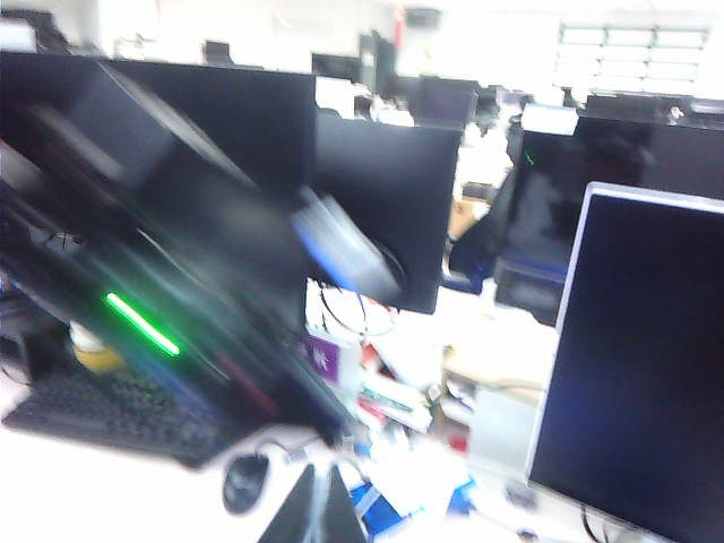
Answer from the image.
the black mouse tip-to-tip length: 3.3 in
